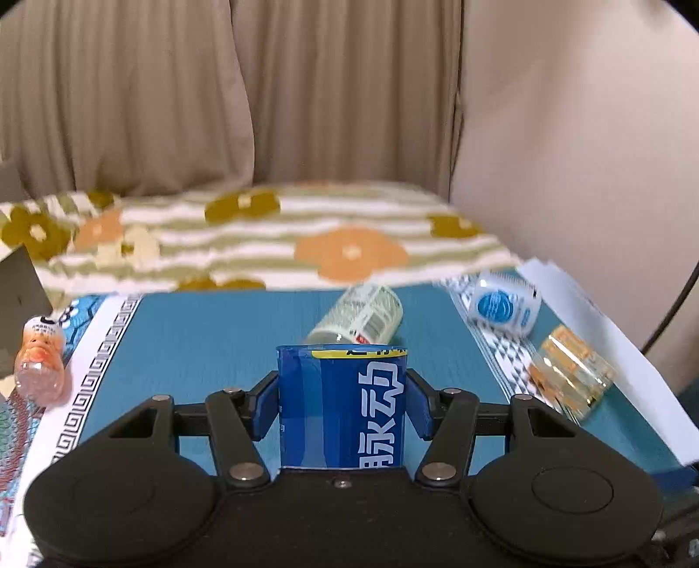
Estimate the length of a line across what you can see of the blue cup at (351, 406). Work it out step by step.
Actual size ≈ 5.1 cm
Edge pixels: (279, 406), (405, 406)
Apparent size = 405 - 279 = 126 px
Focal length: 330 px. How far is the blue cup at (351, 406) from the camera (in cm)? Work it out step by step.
Distance = focal length * actual size / apparent size = 330 * 5.1 / 126 = 13.4 cm
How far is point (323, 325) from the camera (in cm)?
24.8
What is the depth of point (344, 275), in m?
0.741
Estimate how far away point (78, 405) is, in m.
0.222
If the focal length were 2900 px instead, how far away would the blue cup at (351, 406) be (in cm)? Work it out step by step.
Distance = focal length * actual size / apparent size = 2900 * 5.1 / 126 = 117.4 cm
